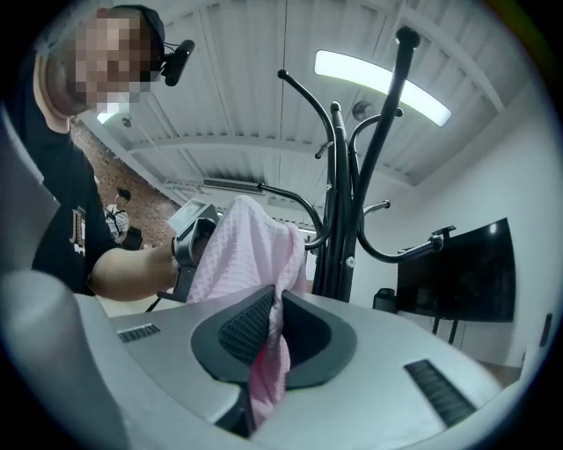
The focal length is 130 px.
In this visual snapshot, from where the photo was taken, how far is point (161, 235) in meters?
3.346

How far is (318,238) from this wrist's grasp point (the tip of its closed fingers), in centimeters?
8.1

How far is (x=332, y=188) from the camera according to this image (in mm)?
174

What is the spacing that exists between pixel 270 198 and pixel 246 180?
76.8cm

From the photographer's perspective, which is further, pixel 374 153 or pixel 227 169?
pixel 227 169

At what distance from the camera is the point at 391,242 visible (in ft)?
6.073

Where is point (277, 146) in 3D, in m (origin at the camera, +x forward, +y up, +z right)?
(1.620, 1.013, -0.016)

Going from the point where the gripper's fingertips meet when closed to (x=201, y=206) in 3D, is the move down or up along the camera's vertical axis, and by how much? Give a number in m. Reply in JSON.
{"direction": "up", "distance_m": 0.076}

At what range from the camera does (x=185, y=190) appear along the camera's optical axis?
3.274 meters

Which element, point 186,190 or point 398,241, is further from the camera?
point 186,190

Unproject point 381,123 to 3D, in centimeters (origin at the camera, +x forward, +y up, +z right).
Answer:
(8.5, 8.9, 9.2)

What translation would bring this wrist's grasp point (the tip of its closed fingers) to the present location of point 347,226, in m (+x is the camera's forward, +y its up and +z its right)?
(0.039, 0.049, 0.088)

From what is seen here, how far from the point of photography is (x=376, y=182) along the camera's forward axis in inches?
74.43

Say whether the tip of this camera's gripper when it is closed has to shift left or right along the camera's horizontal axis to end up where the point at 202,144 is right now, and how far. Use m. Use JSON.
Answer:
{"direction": "left", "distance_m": 1.137}

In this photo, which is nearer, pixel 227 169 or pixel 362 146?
pixel 362 146

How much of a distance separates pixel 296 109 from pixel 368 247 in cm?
169.0

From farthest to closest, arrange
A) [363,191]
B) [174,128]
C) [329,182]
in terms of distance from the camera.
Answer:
[174,128], [329,182], [363,191]

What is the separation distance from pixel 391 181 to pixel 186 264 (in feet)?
7.643

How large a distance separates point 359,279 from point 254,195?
9.482 feet

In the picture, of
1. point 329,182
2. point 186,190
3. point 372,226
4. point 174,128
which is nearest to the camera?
point 329,182

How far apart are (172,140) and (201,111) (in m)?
0.911

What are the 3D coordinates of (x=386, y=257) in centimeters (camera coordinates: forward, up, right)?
(12.7, -4.0, 12.5)

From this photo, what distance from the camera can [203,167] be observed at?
258.2cm

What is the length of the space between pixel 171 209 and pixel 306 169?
425.3 centimetres

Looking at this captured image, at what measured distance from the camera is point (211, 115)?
1.407 m

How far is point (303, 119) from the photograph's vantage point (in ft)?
4.358

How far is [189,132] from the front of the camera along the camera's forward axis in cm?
169.0
